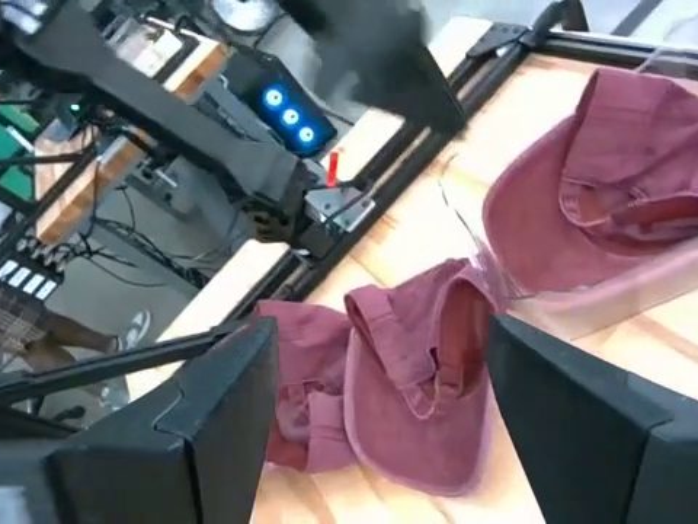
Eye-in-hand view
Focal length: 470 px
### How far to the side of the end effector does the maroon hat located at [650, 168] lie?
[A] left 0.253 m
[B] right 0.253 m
B

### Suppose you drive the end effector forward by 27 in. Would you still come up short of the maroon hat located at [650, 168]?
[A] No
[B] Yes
A

